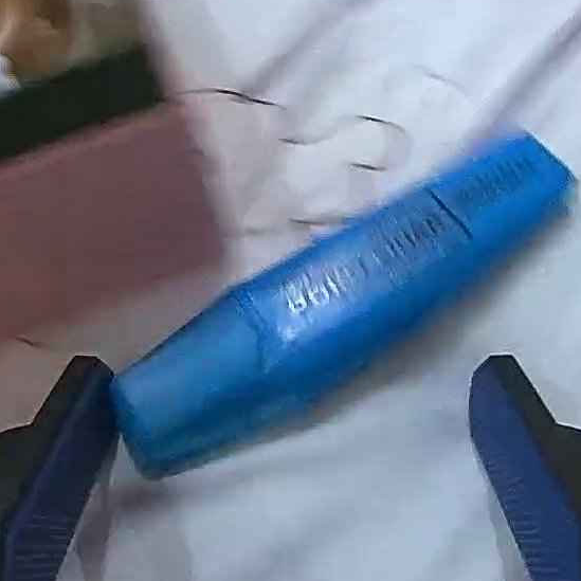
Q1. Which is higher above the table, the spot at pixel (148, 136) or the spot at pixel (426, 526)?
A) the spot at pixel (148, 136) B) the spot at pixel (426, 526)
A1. A)

